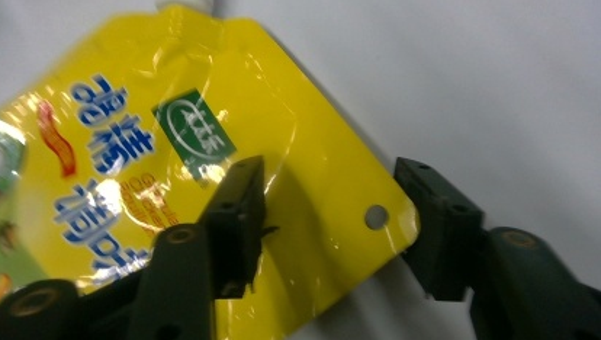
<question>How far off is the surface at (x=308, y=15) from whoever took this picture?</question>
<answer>13.3 cm.</answer>
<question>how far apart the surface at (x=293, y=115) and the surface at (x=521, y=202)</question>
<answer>8.3 cm.</answer>
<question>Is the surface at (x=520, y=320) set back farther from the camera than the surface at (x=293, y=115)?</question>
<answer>No.</answer>
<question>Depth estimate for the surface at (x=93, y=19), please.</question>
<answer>14.9 cm.</answer>
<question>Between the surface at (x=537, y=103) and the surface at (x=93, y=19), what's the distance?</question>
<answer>19.4 cm.</answer>
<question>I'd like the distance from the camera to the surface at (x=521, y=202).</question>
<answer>10.7 cm.</answer>
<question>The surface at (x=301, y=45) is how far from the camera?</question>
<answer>13.1 cm.</answer>
